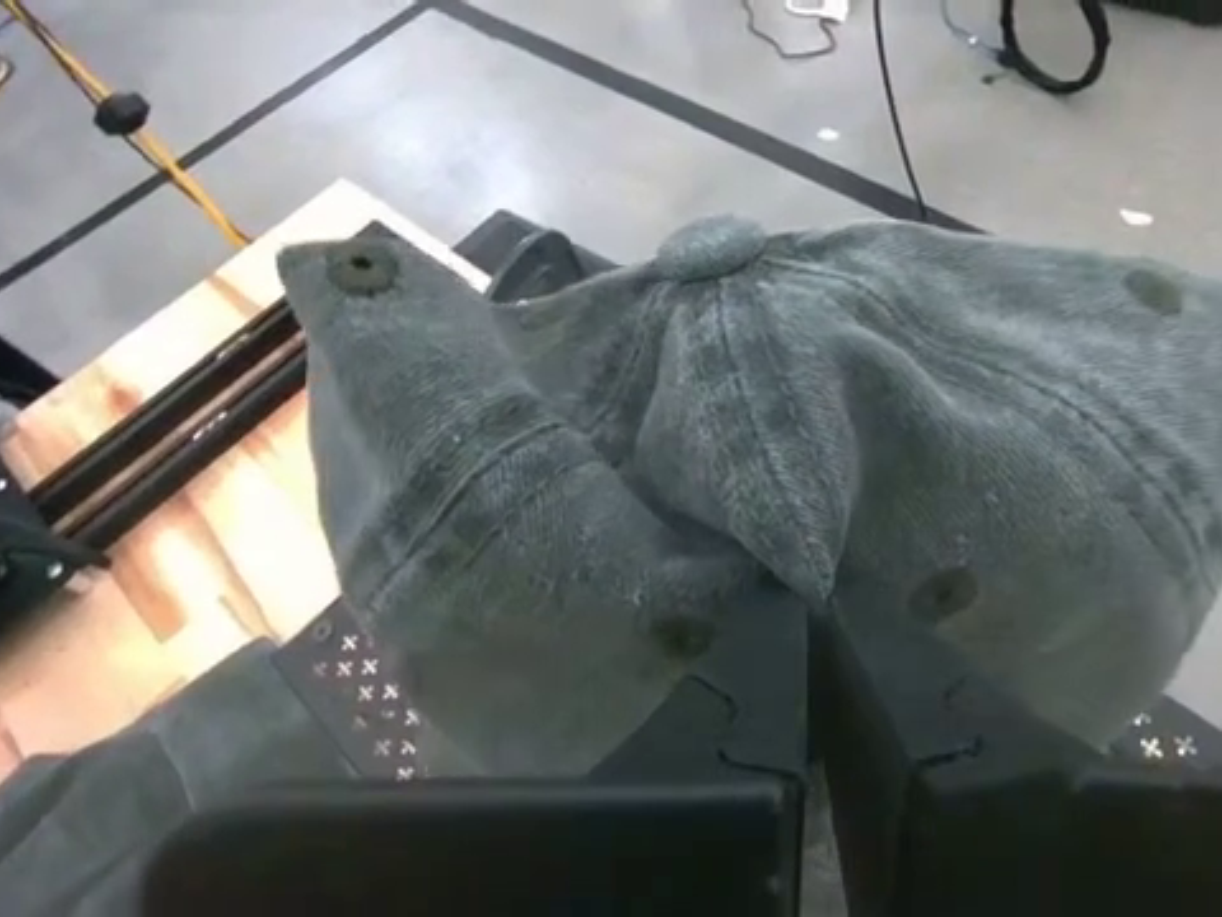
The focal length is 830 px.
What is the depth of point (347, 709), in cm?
33.1
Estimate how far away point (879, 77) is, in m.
2.076
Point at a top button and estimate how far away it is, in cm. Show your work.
Pixel: (719, 243)
Endpoints: (655, 266), (762, 231)
Size in the image = √((762 - 655)² + (266 - 231)²) = 113 px
Real size ≈ 1.8 cm
Distance from the camera = focal length · real size / size in the image = 830 · 1.8 / 113 = 13.2 cm
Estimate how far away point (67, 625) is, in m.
0.534
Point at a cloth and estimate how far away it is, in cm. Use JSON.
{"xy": [940, 421], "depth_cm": 11.6}
